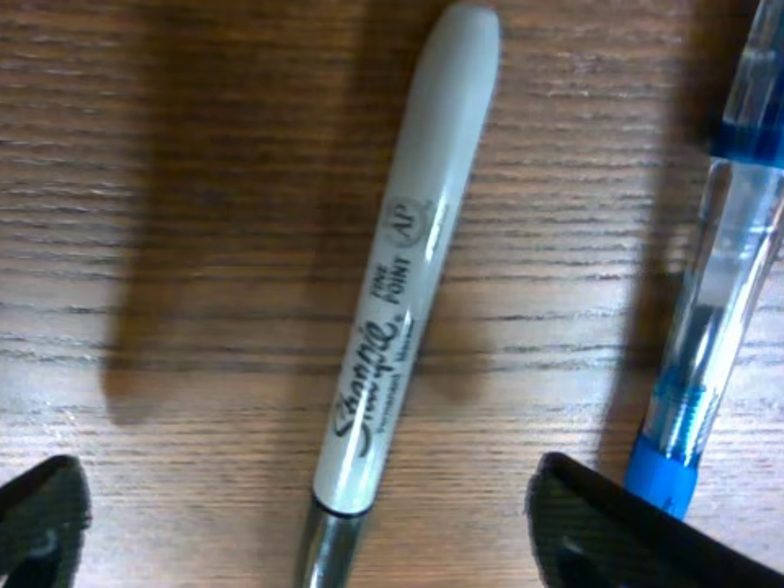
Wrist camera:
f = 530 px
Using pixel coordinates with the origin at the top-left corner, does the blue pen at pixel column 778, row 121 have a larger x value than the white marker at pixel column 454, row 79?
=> yes
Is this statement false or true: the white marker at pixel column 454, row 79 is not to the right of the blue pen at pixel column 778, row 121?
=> true
